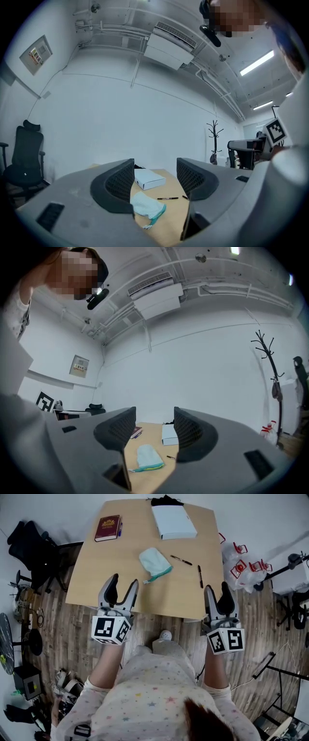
### Give me the depth of point x=153, y=358.
A) 1.31 meters
B) 2.78 meters
A

### Tell me the distance from the camera to point x=209, y=400.
A) 1.32 meters
B) 0.77 meters
C) 0.44 meters
B

### What distance is point x=103, y=360 from the camera at?
A) 1.10 meters
B) 2.15 meters
C) 4.18 meters
B

### Depth of point x=125, y=388 from the viewer?
A) 0.88 meters
B) 1.41 meters
B

### In this picture, how far from the camera is point x=189, y=323?
A) 0.54 meters
B) 1.19 meters
C) 0.11 meters
D) 0.25 meters
B

### what is distance of point x=131, y=370 to the camera
A) 0.98 meters
B) 2.18 meters
C) 1.46 meters
D) 3.24 meters
C

